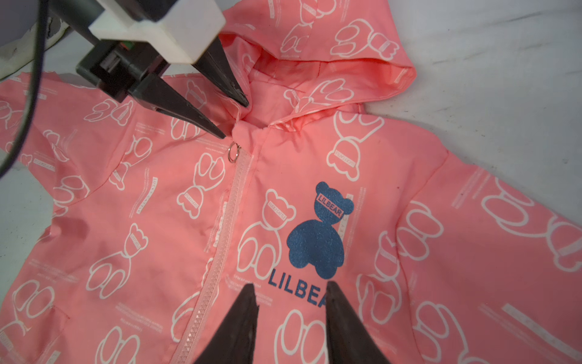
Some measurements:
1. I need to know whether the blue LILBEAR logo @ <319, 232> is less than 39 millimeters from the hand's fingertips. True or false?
false
